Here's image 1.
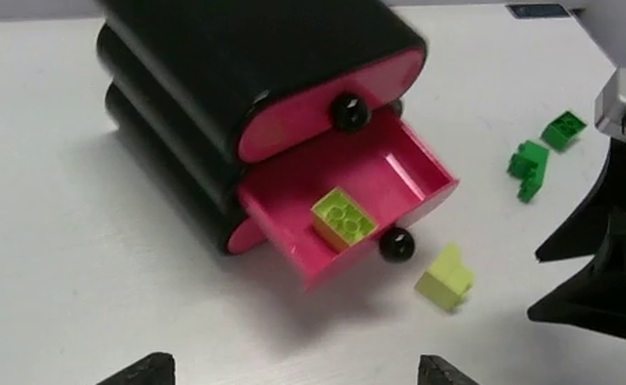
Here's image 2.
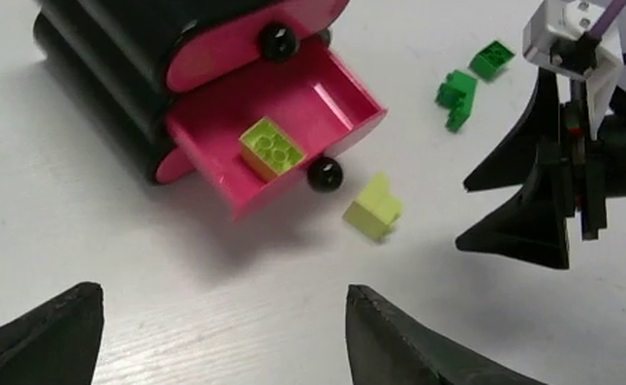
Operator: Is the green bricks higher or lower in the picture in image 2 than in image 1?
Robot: higher
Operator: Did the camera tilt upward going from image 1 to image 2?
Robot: no
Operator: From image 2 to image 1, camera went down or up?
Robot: up
